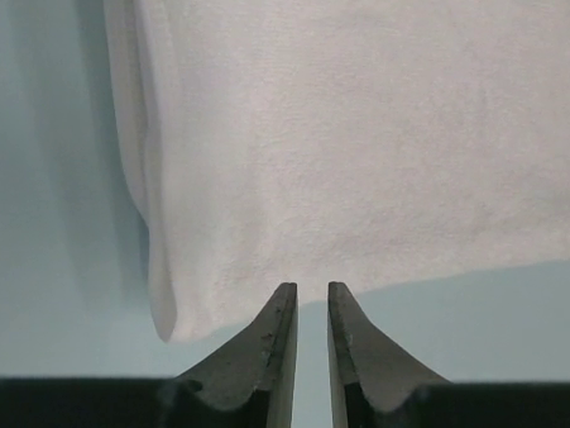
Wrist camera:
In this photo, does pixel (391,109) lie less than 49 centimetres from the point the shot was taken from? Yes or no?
Yes.
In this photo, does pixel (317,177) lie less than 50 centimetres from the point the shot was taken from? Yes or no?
Yes.
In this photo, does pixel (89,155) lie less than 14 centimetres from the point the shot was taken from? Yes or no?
No.
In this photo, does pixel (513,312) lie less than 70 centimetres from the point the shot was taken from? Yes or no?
Yes.
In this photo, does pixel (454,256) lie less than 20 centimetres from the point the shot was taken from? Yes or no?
No.
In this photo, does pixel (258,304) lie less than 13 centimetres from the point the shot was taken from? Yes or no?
No.
